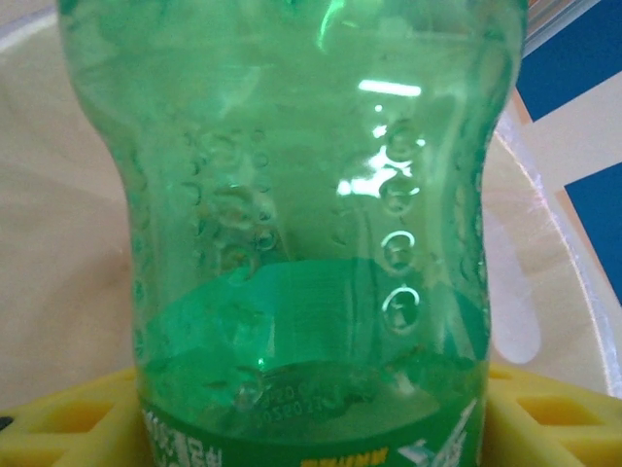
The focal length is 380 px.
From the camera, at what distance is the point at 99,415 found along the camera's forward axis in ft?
0.225

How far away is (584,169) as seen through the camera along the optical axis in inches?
21.81

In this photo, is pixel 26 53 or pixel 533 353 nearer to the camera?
pixel 26 53

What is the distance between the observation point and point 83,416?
7.0cm

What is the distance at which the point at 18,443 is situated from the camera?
5.9 centimetres

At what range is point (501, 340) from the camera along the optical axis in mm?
212

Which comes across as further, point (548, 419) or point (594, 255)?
point (594, 255)

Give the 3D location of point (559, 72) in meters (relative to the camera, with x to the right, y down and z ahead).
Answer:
(0.365, -0.236, 0.557)

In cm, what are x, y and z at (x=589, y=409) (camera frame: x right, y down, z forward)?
(4.8, 3.0, 6.5)

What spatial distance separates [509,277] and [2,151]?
0.231 meters

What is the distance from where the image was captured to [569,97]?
0.554m

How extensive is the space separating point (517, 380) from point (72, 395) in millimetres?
87

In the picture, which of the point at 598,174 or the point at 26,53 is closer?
the point at 26,53

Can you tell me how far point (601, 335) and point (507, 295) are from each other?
0.148ft

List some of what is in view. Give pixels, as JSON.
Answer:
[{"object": "green bottle", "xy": [292, 243]}]

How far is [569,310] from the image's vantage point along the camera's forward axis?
18.9 cm

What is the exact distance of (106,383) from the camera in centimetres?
7.7

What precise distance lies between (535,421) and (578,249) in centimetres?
63.5
